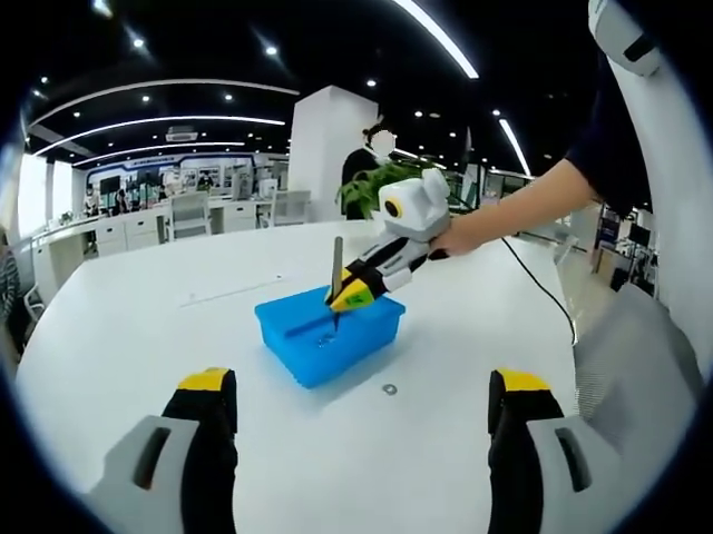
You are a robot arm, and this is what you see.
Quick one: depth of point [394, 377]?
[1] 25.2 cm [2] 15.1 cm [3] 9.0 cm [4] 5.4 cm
1
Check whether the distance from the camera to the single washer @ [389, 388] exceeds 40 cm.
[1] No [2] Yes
1
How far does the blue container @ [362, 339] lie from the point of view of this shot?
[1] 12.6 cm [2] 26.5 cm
2
